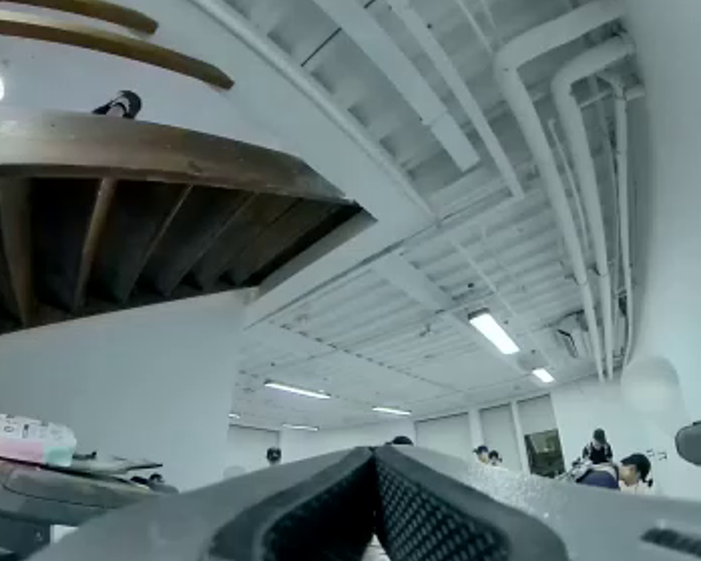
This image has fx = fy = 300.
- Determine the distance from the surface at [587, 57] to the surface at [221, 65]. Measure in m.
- 1.32 metres.
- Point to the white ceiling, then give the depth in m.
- [382, 51], 0.92 metres
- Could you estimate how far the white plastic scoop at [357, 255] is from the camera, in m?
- Not in this picture.
